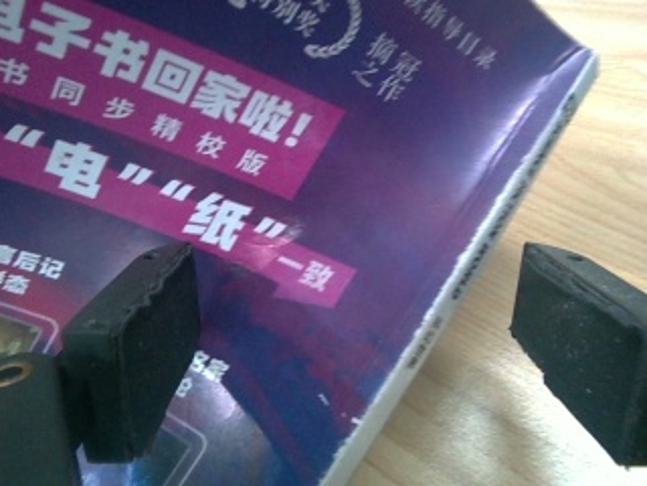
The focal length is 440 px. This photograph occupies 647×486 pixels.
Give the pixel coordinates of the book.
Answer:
[225, 191]

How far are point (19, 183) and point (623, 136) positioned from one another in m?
0.197

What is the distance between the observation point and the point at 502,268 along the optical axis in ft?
0.481

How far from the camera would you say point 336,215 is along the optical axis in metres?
0.115

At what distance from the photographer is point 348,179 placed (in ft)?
0.374

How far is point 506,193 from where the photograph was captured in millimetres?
100

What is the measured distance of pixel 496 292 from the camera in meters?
0.142

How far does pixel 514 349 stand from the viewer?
13.0 cm

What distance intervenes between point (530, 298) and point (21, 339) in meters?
0.110

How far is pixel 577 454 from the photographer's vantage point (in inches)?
4.42

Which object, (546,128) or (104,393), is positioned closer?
(104,393)

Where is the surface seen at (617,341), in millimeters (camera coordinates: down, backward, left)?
(14, -63, -42)

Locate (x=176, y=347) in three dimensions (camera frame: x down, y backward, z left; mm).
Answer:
(19, -81, 27)

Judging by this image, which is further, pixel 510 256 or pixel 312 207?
pixel 510 256

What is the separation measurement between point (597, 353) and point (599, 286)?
1.1 cm

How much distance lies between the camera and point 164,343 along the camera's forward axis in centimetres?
7.5

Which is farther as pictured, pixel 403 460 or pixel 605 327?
pixel 403 460

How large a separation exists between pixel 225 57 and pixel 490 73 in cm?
6.6
